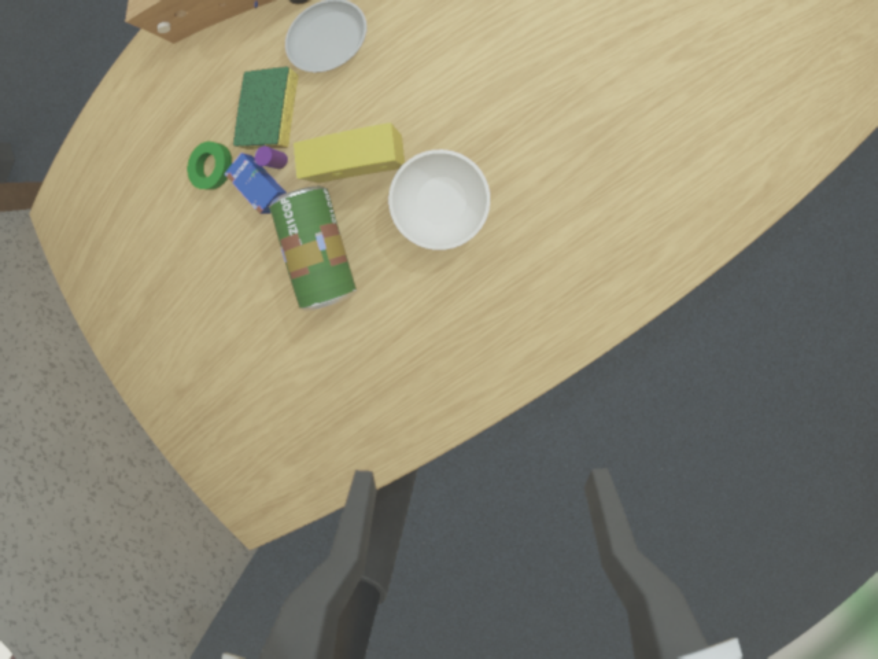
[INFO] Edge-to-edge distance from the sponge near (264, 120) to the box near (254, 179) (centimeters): 0.7 cm
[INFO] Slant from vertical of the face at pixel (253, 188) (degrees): 90°
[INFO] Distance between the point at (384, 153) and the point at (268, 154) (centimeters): 13.6 cm
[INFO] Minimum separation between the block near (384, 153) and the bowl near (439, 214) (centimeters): 0.4 cm
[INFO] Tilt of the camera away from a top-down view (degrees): 16°
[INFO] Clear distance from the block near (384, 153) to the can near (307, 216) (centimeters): 0.8 cm
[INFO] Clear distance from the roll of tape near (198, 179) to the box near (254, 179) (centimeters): 1.0 cm
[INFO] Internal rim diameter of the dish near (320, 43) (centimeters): 9.4 cm
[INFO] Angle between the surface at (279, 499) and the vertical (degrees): 90°
